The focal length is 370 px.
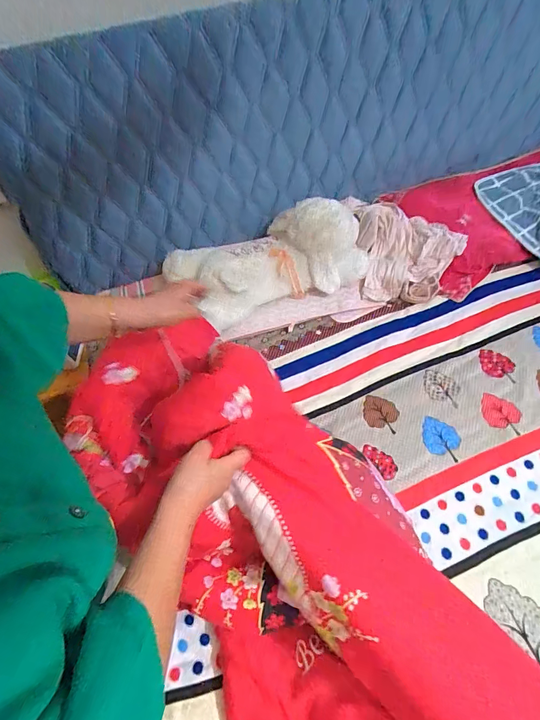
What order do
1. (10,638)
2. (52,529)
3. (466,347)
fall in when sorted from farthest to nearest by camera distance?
(466,347)
(52,529)
(10,638)

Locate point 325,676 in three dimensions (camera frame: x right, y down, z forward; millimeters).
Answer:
(80, 451, 521)

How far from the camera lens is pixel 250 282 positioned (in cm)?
90.1

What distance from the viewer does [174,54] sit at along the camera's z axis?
0.732 meters

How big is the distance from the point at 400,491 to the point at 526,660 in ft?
0.988

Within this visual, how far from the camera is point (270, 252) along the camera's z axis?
0.930 metres

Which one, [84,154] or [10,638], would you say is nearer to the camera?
[10,638]

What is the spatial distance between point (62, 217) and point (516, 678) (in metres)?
1.125

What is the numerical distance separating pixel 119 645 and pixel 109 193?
34.95 inches

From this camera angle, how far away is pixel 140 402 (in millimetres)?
627

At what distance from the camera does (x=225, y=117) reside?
31.39 inches

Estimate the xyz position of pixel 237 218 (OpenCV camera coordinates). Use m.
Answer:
(-0.088, -0.387, 1.002)

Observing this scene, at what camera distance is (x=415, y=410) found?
2.620 ft

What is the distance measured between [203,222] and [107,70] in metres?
0.357

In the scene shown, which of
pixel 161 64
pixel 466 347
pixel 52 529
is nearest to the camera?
pixel 52 529

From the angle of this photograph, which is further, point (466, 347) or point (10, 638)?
point (466, 347)

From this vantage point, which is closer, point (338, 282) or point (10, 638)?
point (10, 638)

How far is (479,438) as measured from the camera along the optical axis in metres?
0.751

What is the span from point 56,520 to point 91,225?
0.815 m

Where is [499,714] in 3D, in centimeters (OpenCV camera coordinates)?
(23.3, 36.0, 37.2)

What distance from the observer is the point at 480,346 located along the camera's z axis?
34.67 inches

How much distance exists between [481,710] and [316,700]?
236 millimetres

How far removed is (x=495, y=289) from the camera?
100.7 centimetres
